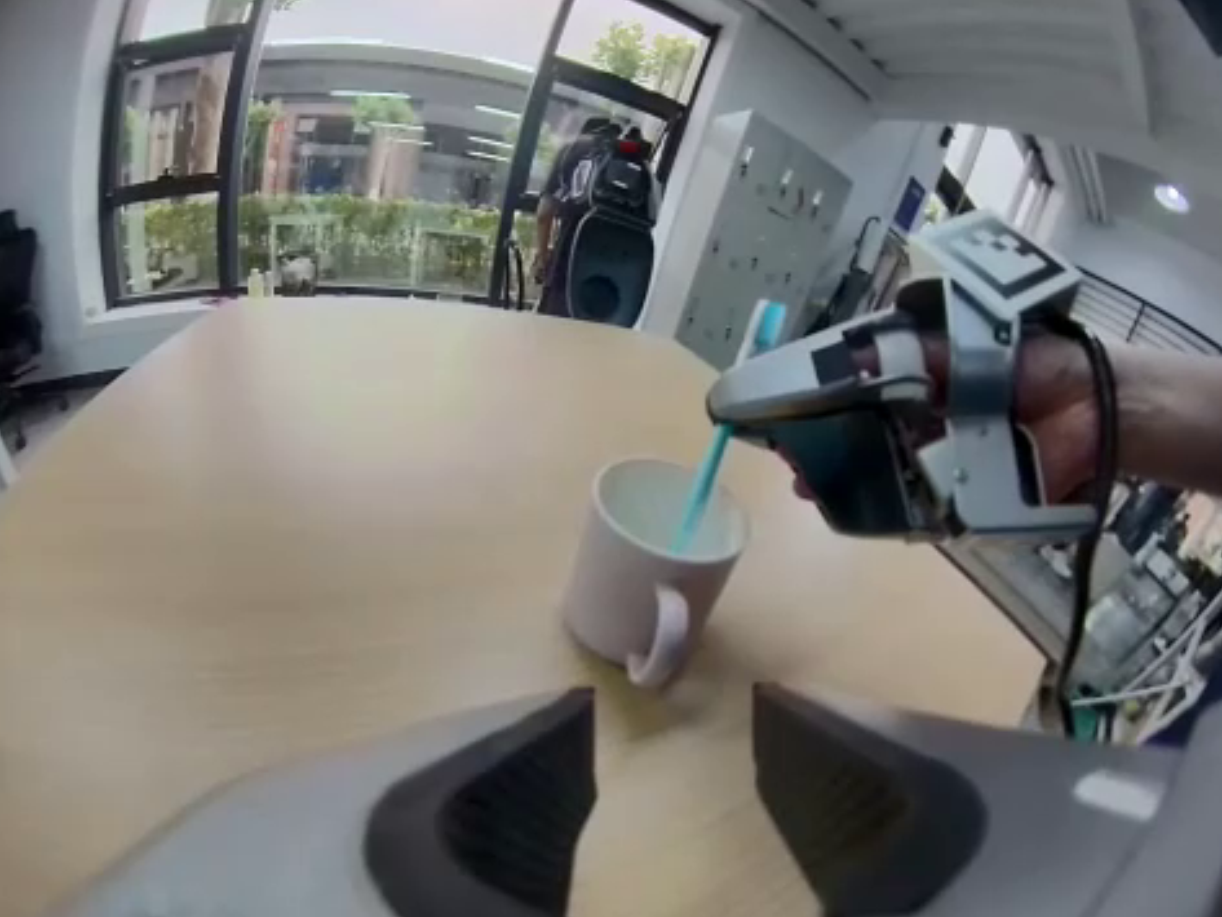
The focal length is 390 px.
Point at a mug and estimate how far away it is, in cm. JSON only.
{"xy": [636, 603], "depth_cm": 16.9}
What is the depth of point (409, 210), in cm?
166.7
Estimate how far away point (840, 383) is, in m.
0.155
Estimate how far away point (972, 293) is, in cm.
11.9
